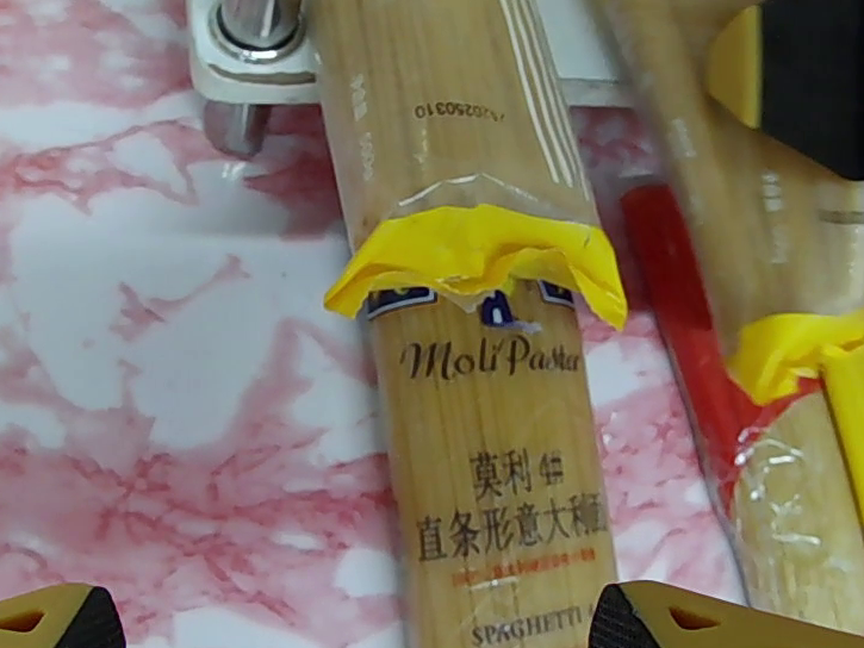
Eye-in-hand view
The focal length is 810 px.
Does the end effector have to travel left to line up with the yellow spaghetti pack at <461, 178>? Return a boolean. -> False
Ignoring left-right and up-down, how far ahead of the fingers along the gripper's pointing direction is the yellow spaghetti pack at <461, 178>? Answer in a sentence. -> Counting only the direction the gripper points, the yellow spaghetti pack at <461, 178> is ahead of the jaw tips by 4.7 in.
